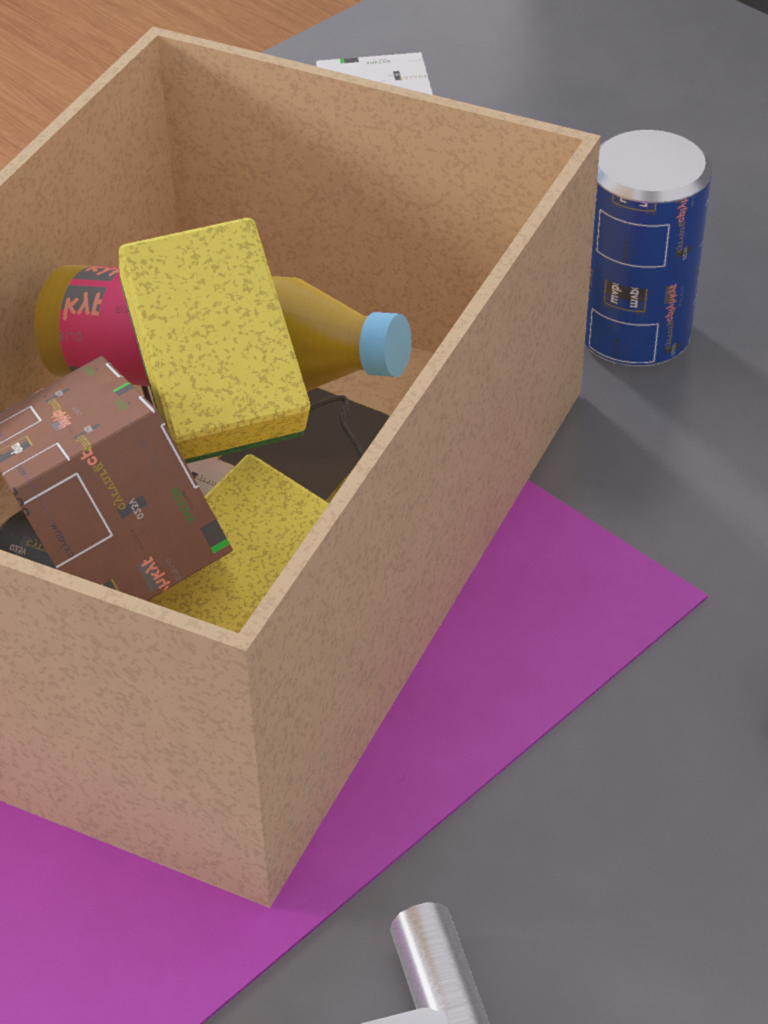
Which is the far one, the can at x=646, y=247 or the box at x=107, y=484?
In this photo, of the can at x=646, y=247 and the box at x=107, y=484, the more distant one is the can.
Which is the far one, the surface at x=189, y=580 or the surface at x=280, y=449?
In this photo, of the surface at x=189, y=580 and the surface at x=280, y=449, the more distant one is the surface at x=280, y=449.
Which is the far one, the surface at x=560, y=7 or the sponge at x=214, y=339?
In this photo, of the surface at x=560, y=7 and the sponge at x=214, y=339, the more distant one is the surface at x=560, y=7.
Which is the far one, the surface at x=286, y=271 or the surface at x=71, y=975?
In this photo, of the surface at x=286, y=271 and the surface at x=71, y=975, the more distant one is the surface at x=286, y=271.
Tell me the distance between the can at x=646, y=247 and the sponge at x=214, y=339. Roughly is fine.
The distance of the can at x=646, y=247 from the sponge at x=214, y=339 is about 29 cm.
